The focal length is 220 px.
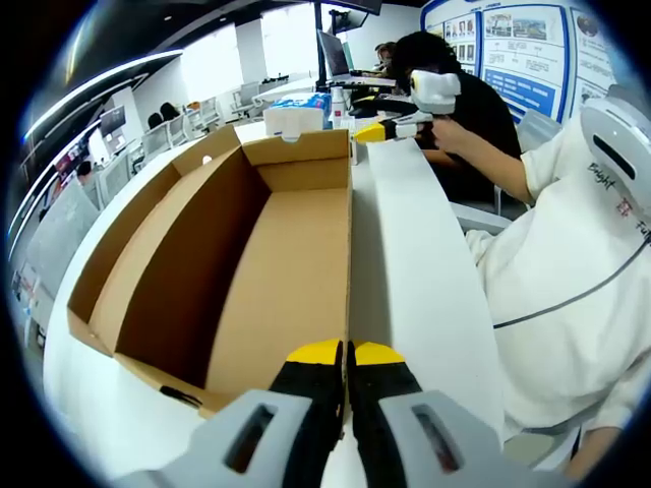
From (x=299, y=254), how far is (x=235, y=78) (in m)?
5.078

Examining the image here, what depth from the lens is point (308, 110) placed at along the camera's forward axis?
0.281 metres

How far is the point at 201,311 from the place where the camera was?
17.9cm

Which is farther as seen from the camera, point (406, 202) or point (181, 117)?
point (181, 117)

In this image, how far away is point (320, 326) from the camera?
0.180 m

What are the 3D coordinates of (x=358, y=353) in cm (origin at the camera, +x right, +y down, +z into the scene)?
(0.9, 5.1, 9.4)

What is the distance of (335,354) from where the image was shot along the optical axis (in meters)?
0.090

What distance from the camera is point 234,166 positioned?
0.247m

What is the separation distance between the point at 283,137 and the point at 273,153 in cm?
2.8

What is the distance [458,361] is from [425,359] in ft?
0.104

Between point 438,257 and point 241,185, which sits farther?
point 241,185

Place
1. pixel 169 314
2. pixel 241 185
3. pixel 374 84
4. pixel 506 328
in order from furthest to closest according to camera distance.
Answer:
pixel 374 84 > pixel 241 185 > pixel 506 328 > pixel 169 314

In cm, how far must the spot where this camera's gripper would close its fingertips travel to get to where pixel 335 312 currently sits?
6.5

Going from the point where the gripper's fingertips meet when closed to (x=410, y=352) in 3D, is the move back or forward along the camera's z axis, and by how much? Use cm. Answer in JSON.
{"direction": "forward", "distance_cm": 3.6}

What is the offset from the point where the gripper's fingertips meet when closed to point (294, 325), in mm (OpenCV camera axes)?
(-38, 20, 57)

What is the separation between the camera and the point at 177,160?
266 millimetres

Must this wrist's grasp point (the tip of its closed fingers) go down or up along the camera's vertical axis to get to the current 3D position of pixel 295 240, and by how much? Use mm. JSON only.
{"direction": "up", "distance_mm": 59}

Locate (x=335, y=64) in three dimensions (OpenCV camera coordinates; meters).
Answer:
(-0.020, -0.747, 0.638)

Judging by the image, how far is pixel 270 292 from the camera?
0.676 feet

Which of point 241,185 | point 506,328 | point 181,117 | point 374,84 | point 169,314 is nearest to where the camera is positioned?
point 169,314

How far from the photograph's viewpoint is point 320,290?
0.674 feet

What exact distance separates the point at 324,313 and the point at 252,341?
7.3 centimetres

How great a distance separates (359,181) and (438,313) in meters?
0.236

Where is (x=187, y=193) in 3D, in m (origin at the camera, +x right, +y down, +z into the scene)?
(-0.172, -0.061, 0.192)

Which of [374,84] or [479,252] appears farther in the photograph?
[374,84]

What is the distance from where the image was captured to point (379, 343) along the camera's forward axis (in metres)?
0.169

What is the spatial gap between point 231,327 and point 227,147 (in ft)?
0.825
